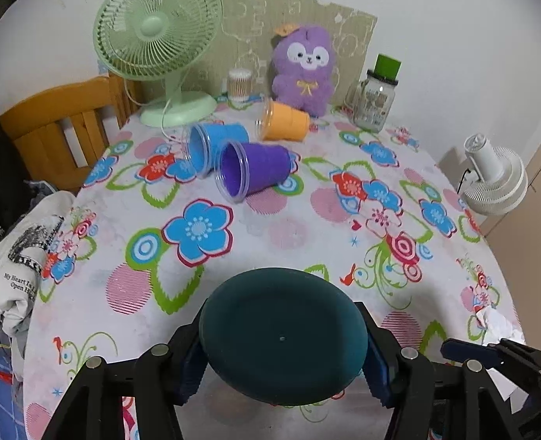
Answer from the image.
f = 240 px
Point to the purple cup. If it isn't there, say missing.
<254, 173>
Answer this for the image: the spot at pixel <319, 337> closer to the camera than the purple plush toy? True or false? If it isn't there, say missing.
True.
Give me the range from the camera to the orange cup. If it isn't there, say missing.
37.3 cm.
